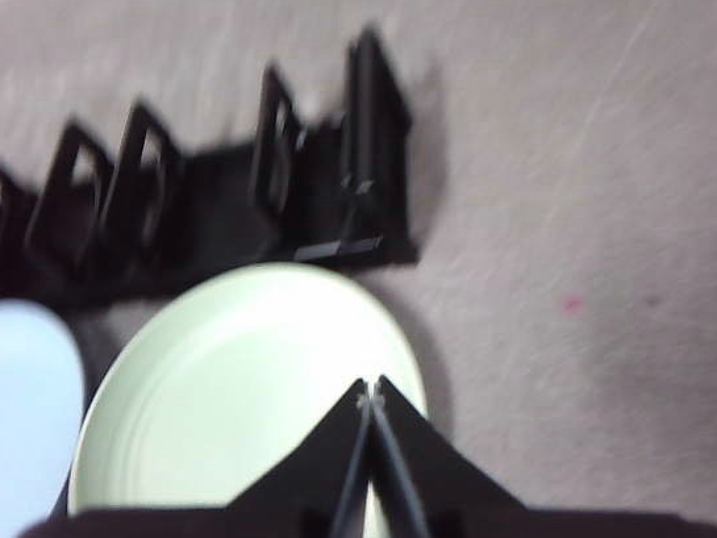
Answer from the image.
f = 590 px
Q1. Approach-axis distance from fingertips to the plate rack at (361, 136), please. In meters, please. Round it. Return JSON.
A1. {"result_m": 0.19}

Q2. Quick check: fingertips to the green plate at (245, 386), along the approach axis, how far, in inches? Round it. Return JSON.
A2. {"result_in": 7}

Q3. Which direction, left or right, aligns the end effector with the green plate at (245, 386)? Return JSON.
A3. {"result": "left"}

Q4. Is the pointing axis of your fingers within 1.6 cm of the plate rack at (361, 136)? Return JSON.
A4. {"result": false}

